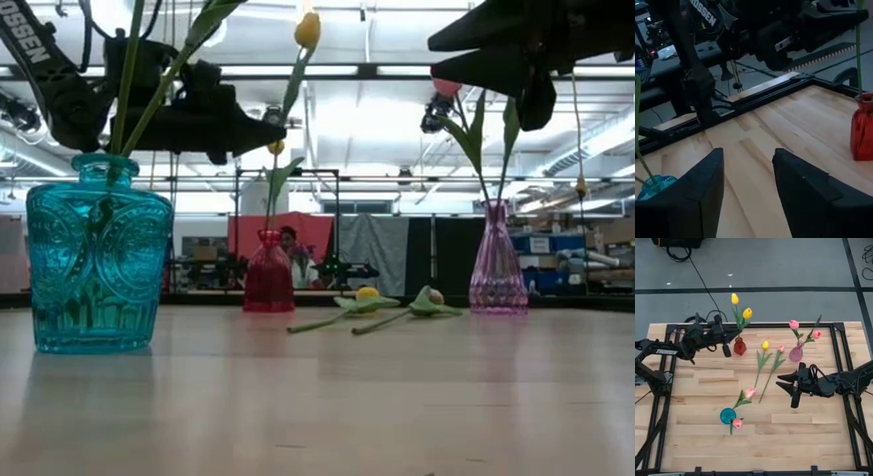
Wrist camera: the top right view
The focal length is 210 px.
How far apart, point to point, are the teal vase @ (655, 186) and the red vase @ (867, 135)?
Approximately 13.8 inches.
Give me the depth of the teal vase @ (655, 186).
Estimated at 12.3 inches.
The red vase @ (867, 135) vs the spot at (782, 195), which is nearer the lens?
Going with the spot at (782, 195).
